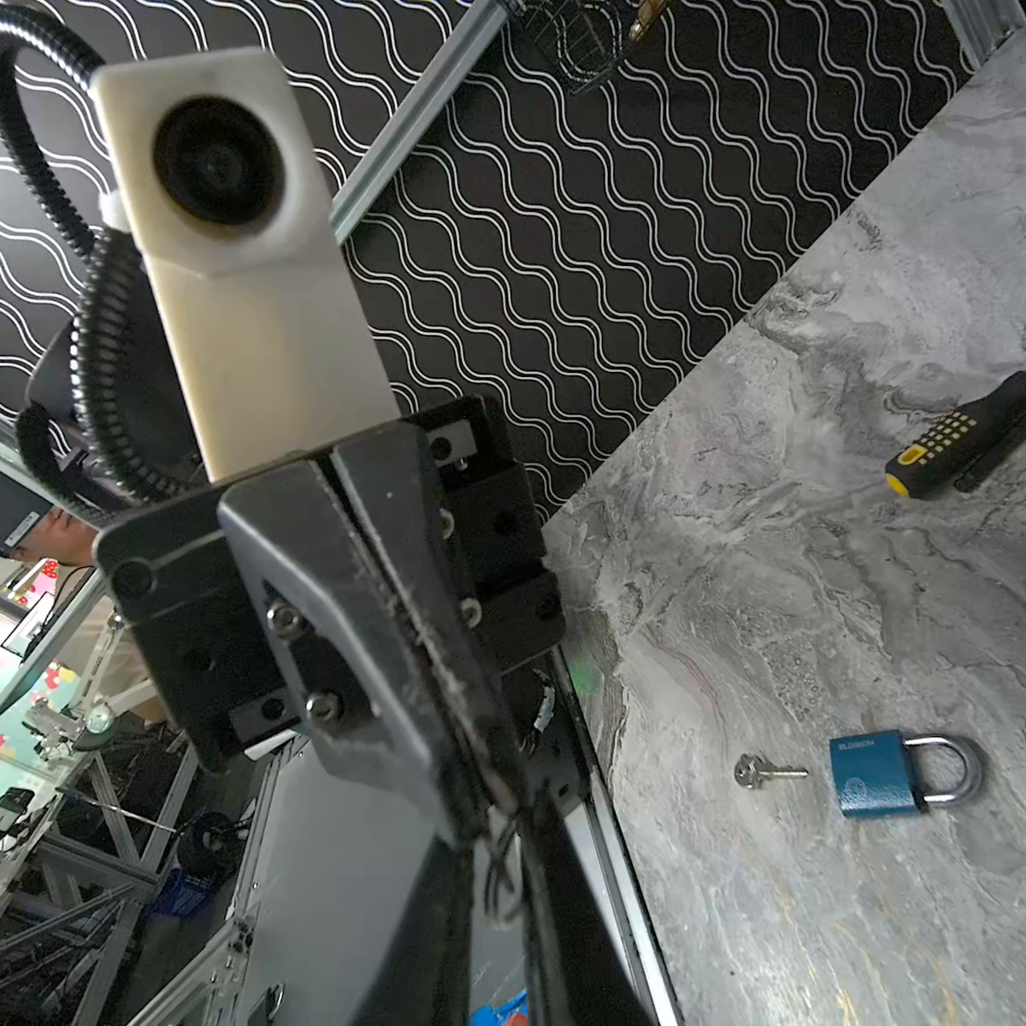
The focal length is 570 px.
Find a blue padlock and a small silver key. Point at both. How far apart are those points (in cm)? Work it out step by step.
Blue padlock: at (872, 767), depth ≈ 28.9 cm
Small silver key: at (752, 771), depth ≈ 34.3 cm
Offset across the image ≈ 4.5 cm
Depth offset = 34.3 - 28.9 = 5.4 cm
Distance = √(offset across the image² + depth offset²) = √(4.5² + 5.4²) = 7.0 cm
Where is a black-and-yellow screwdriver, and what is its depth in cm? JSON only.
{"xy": [964, 446], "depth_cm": 34.3}
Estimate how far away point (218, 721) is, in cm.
14.2
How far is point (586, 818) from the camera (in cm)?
41.8
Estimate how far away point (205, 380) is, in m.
0.125
